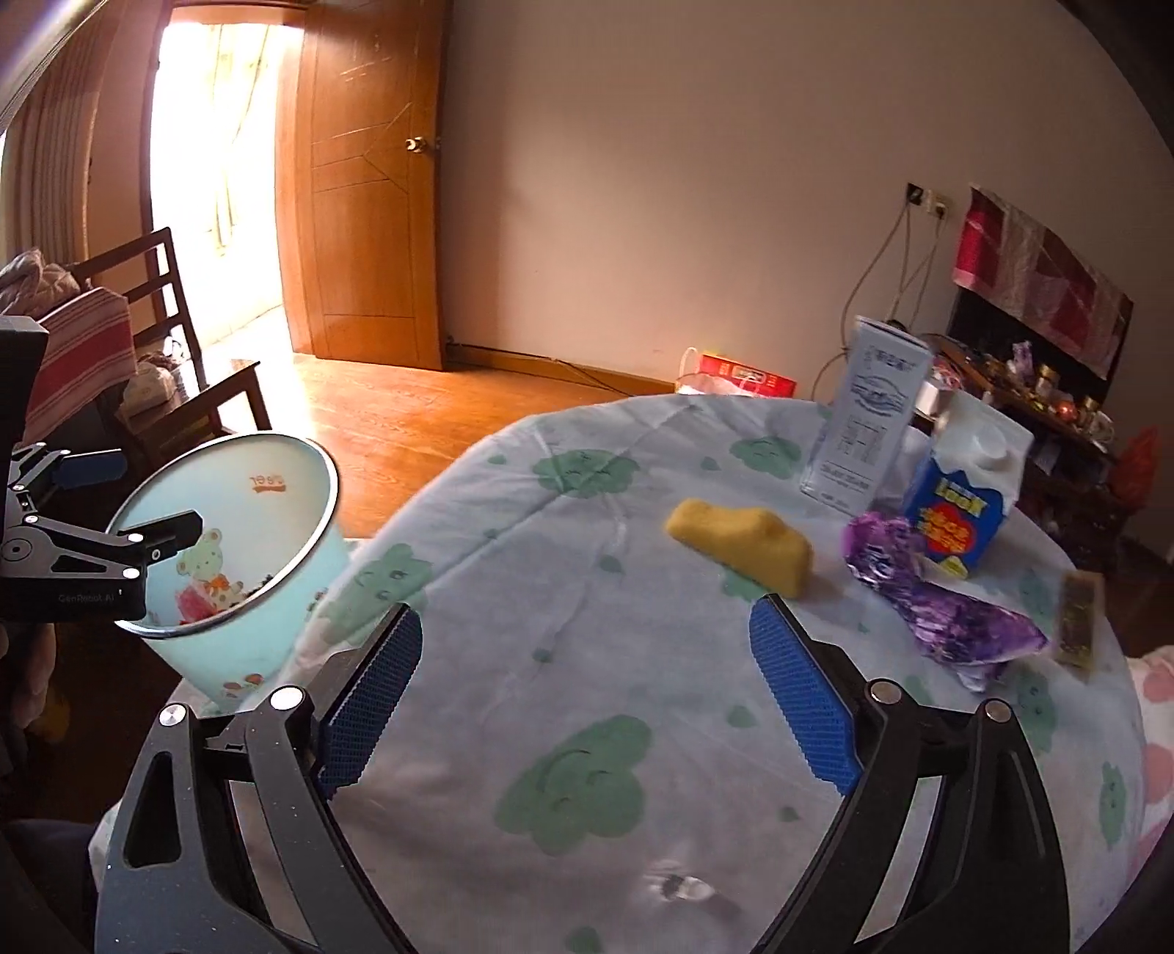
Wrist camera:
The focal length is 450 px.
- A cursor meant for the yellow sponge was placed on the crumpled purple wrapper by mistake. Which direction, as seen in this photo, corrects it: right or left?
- Left.
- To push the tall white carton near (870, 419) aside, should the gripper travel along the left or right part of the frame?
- Right.
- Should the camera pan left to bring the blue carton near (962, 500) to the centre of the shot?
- No.
